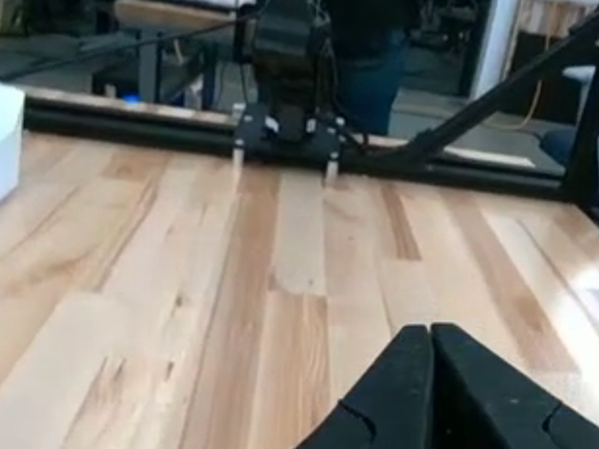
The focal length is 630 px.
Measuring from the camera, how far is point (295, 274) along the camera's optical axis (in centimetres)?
50.4

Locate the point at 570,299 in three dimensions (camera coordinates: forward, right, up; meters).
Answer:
(0.517, 0.233, -0.065)

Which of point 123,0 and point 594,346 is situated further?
point 123,0

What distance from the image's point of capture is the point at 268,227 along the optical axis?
0.582 m

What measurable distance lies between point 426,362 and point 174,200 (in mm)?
545

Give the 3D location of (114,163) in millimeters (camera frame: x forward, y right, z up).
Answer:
(682, -188, 63)

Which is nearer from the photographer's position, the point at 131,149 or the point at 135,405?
the point at 135,405

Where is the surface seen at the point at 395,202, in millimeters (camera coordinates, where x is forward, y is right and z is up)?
(684, 105, 24)

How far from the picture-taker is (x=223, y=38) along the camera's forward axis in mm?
1931

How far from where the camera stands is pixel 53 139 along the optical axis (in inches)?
28.64

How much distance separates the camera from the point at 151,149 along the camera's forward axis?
73.7cm

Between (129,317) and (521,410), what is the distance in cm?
38.1

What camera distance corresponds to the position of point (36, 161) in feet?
2.163

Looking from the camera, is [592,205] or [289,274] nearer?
[289,274]

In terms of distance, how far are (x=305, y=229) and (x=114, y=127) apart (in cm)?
28.8

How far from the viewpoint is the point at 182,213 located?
23.08 inches

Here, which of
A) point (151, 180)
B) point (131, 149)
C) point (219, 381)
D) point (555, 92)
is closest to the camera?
point (219, 381)

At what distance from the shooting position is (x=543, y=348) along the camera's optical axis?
443mm

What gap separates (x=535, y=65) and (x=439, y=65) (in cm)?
439.4

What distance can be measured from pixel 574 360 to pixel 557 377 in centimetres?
3.1

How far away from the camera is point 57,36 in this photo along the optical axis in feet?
15.644

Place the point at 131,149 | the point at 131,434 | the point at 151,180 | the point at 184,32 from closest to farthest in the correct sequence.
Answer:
the point at 131,434 < the point at 151,180 < the point at 131,149 < the point at 184,32

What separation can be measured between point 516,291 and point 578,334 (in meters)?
0.067
